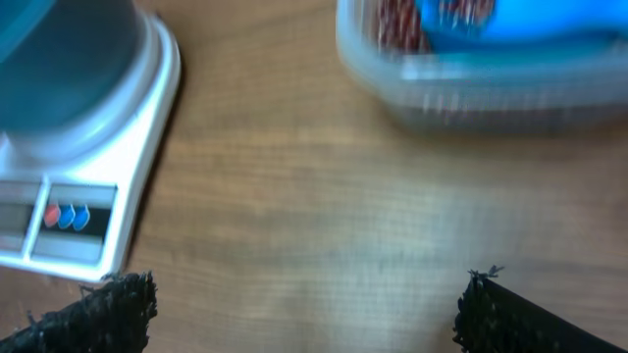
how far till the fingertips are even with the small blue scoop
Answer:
49 mm
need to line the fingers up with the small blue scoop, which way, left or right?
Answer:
right
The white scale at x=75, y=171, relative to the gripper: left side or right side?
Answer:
left
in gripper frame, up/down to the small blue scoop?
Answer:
76 mm up
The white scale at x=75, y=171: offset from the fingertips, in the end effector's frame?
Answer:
171 mm left, 21 mm down and 135 mm forward
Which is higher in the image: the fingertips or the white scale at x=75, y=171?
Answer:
the white scale at x=75, y=171
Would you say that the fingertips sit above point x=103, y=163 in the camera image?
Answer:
no
